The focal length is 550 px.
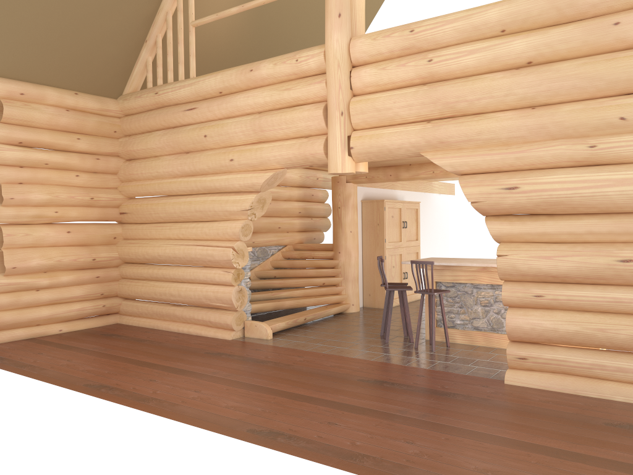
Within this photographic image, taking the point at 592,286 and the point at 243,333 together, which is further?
the point at 243,333

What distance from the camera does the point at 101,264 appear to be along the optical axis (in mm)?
10467

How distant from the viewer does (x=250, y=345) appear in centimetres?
860

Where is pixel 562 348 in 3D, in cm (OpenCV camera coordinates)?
(275, 124, 613)

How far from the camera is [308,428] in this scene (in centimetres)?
505

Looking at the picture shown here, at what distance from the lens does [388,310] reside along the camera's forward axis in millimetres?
8892

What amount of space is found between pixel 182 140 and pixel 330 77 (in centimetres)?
326

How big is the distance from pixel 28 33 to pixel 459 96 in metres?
6.94

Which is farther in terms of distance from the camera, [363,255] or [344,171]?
[363,255]

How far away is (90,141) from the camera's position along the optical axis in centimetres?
1023

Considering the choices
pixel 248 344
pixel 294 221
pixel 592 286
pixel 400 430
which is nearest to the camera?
pixel 400 430

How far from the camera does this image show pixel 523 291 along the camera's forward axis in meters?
6.30

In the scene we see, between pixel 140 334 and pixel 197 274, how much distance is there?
57.9 inches

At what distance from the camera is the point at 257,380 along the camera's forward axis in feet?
21.8

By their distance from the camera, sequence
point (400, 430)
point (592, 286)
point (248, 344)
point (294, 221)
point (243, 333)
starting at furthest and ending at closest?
point (294, 221) > point (243, 333) > point (248, 344) > point (592, 286) > point (400, 430)

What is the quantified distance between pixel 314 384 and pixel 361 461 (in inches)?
84.3

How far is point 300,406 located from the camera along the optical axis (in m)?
5.68

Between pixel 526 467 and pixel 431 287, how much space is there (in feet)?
15.3

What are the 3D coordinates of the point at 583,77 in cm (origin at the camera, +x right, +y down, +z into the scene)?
(286, -171, 587)

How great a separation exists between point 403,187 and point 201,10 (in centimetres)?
644

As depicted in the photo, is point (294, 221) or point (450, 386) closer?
point (450, 386)

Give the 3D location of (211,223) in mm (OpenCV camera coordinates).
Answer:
(-1811, -240, 9474)

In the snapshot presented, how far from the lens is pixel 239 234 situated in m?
9.01
